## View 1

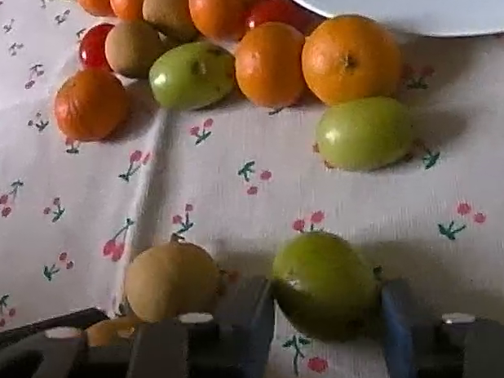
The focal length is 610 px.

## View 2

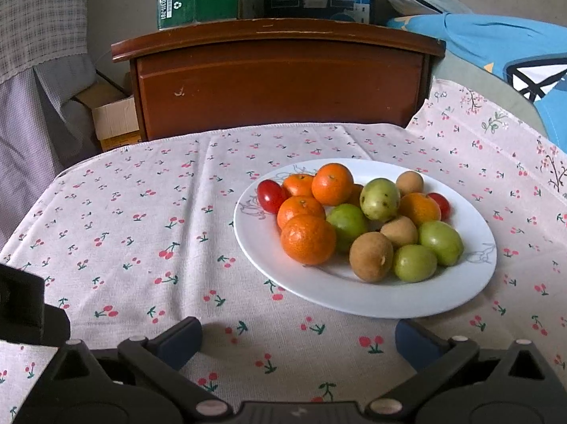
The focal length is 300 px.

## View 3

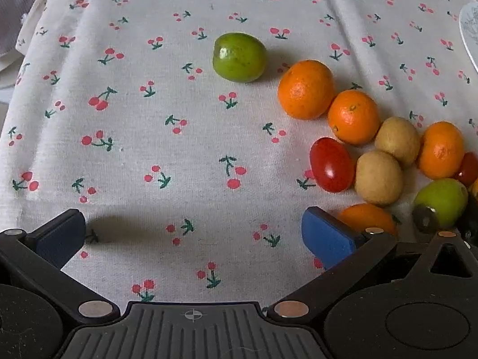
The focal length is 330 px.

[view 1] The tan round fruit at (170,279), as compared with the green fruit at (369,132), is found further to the left in the image.
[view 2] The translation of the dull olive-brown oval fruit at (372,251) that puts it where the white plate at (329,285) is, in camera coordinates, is 0.9 inches left, 0.7 inches down and 0.1 inches forward.
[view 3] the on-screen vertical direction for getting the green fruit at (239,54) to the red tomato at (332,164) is down
